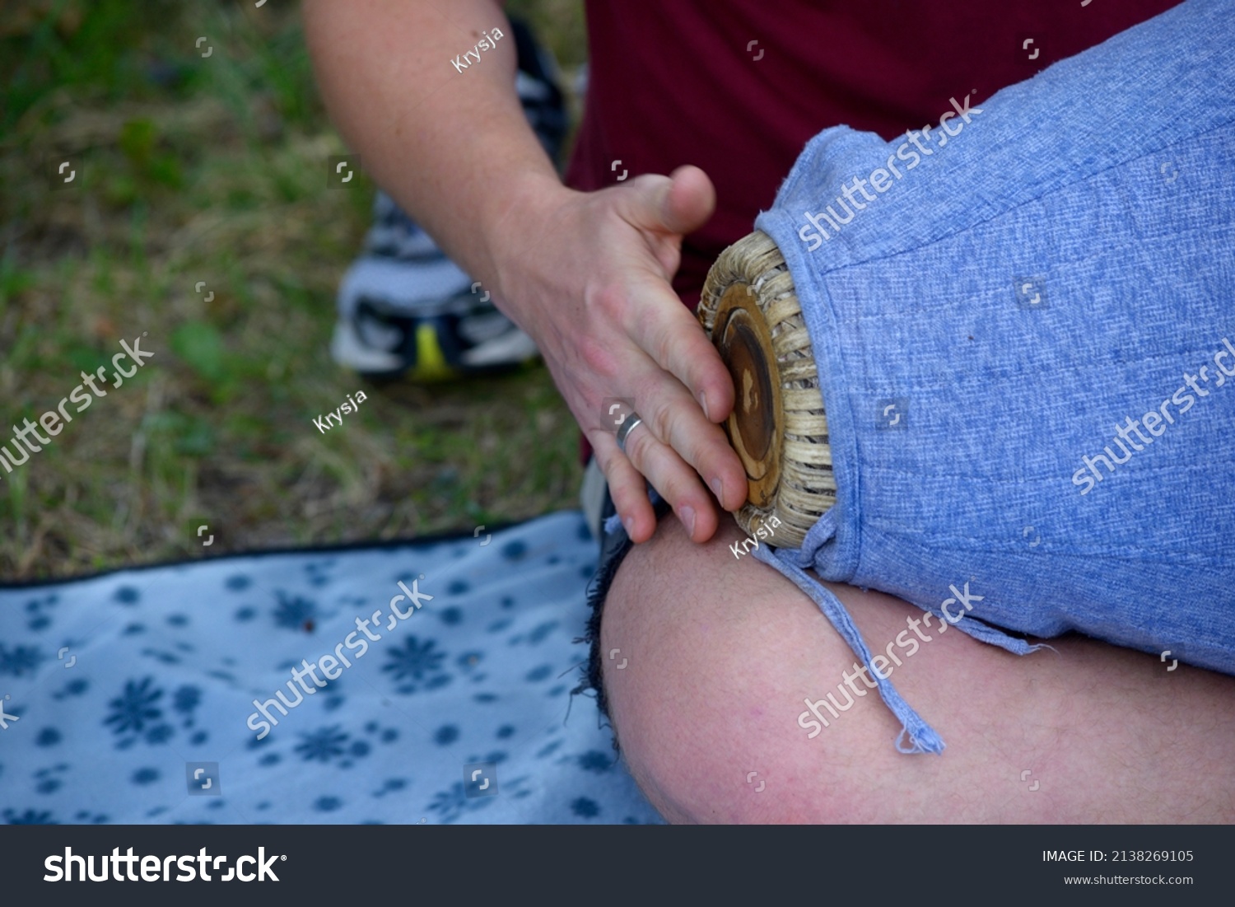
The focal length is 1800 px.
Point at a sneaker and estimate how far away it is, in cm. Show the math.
Location: (426, 284)
Edges: (384, 376), (550, 57)
Apparent size = √((550 − 384)² + (376 − 57)²) = 360 px
Physical size ≈ 22.0 cm
Depth = focal length × physical size ÷ apparent size = 1800 × 22.0 ÷ 360 = 110.0 cm
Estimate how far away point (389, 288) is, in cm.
109.9
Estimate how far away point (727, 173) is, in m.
0.771
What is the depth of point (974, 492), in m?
0.626
